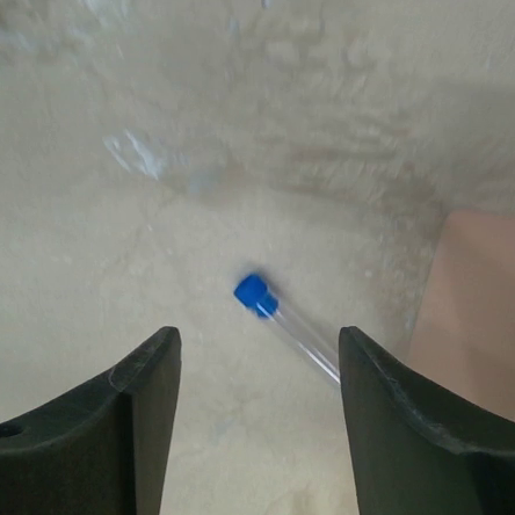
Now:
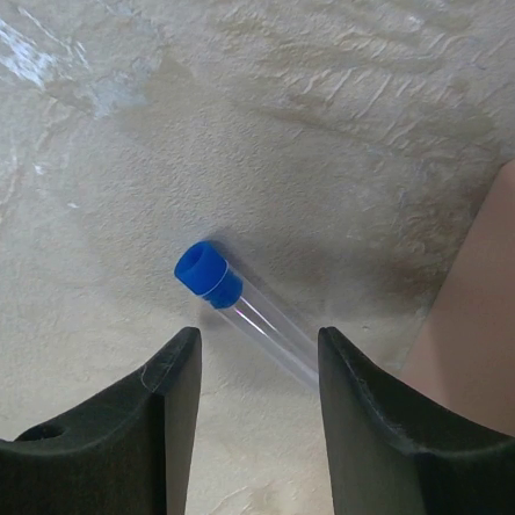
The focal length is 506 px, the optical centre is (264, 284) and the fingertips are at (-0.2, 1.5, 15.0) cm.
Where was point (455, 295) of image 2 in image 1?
[428, 308]
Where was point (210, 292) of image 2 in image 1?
[257, 310]
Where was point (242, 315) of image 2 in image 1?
[280, 327]
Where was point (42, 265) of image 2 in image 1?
[146, 293]
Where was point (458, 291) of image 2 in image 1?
[430, 304]
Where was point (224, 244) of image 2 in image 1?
[265, 274]
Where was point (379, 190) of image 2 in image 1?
[366, 236]
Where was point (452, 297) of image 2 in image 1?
[430, 313]
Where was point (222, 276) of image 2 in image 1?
[264, 297]
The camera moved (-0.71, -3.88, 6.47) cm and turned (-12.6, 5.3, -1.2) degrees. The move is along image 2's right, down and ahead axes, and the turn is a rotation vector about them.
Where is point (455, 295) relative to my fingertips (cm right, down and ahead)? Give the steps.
Match in image 1: (428, 308)
Lens distortion: small
Corrected for the turn = (428, 308) rotated by (12.6, -5.3, 1.2) degrees = (380, 200)
Parallax in y = 200 - 295 = -95 px
Pixels from centre = 200 - 284 = -84 px
Depth = (focal length * move down - pixels from centre * move ahead) / parallax = (506 * (-3.88) - (-84) * 6.47) / (-95) = (-1963.28 - (-543.48)) / (-95) = -1419.8 / (-95) = 14.9 cm
Right of the camera = (x - centre x) * depth / focal length = (455 - 264) * 14.9 / 506 = 5.6 cm
Down from the camera = (y - centre y) * depth / focal length = (295 - 284) * 14.9 / 506 = 0.3 cm
Offset = (right, down, depth) - fingertips = (5.6, 0.3, 14.9) - (-0.2, 1.5, 15.0) = (5.8, -1.2, -0.1) cm
Would the fingertips close on that exact spot? no
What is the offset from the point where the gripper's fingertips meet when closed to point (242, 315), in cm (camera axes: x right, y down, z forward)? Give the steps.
Match in image 1: (280, 327)
Lens distortion: small
Corrected for the turn = (280, 327) rotated by (12.6, -5.3, 1.2) degrees = (233, 215)
Parallax in y = 215 - 315 = -100 px
Pixels from centre = 215 - 284 = -69 px
Depth = (focal length * move down - pixels from centre * move ahead) / parallax = (506 * (-3.88) - (-69) * 6.47) / (-100) = (-1963.28 - (-446.43)) / (-100) = -1516.85 / (-100) = 15.2 cm
Right of the camera = (x - centre x) * depth / focal length = (242 - 264) * 15.2 / 506 = -0.7 cm
Down from the camera = (y - centre y) * depth / focal length = (315 - 284) * 15.2 / 506 = 0.9 cm
Offset = (right, down, depth) - fingertips = (-0.7, 0.9, 15.2) - (-0.2, 1.5, 15.0) = (-0.5, -0.6, 0.2) cm
Would the fingertips close on that exact spot? maybe
